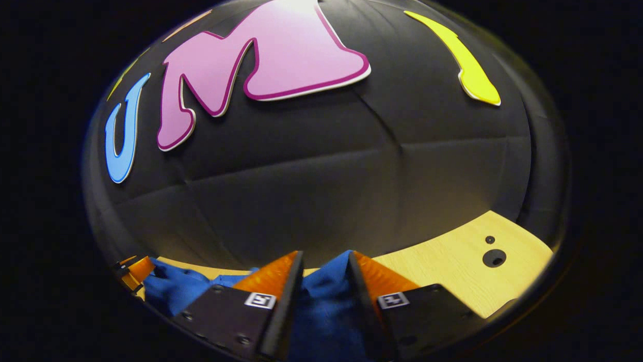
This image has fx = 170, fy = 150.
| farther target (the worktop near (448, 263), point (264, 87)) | worktop near (448, 263) |
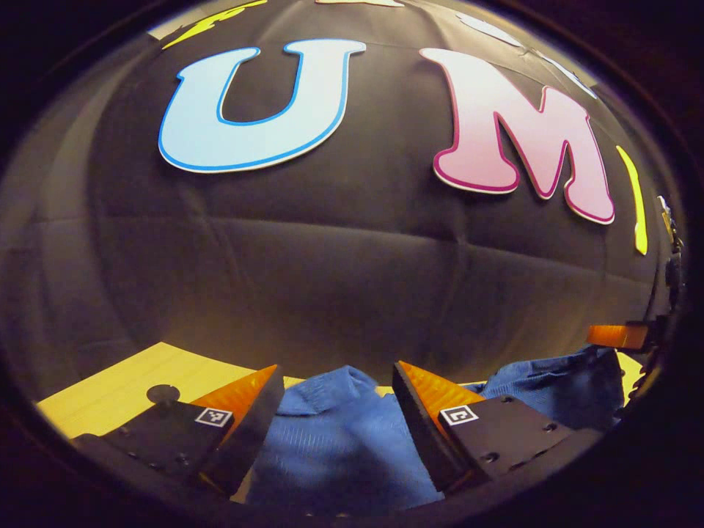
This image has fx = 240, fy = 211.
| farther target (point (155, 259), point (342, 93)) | point (155, 259) |
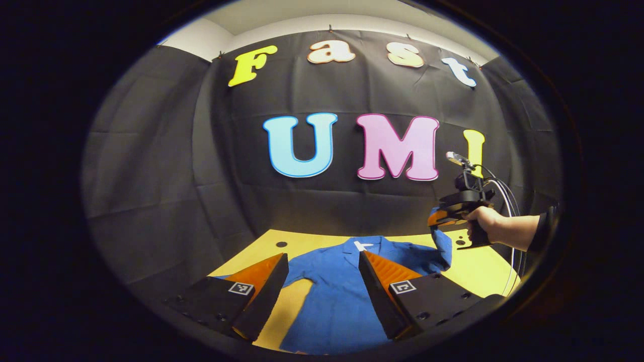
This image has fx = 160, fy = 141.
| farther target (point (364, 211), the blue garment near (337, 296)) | point (364, 211) |
